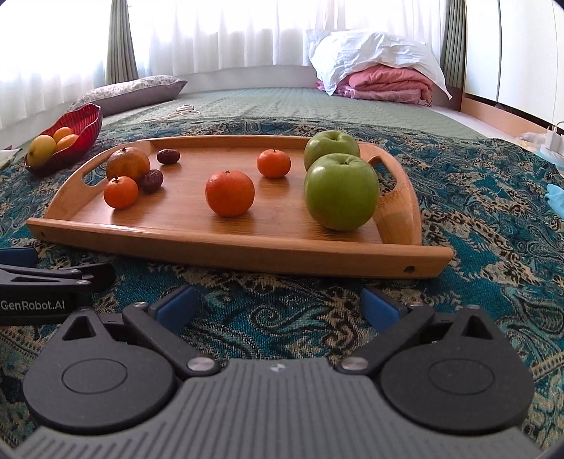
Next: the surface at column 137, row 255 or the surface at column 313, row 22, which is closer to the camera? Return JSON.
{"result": "surface at column 137, row 255"}
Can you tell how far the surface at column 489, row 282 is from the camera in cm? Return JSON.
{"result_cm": 14.5}
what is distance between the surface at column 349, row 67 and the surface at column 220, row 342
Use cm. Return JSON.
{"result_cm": 133.7}
